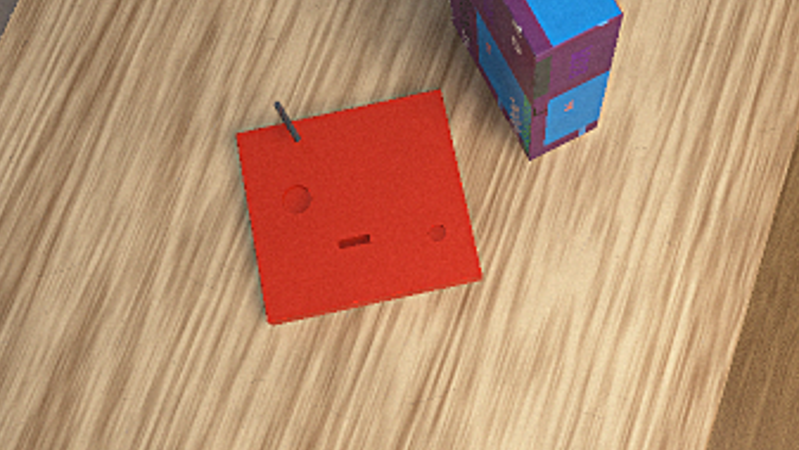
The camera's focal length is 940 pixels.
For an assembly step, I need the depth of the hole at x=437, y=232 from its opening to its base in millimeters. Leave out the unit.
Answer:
3
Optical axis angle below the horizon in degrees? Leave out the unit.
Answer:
72
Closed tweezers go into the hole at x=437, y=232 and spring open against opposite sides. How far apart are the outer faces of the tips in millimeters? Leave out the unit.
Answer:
11
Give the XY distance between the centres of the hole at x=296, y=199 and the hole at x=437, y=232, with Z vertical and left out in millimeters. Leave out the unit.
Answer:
91
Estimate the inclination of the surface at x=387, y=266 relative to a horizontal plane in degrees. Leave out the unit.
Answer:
0
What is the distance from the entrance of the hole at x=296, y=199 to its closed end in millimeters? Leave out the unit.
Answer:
5
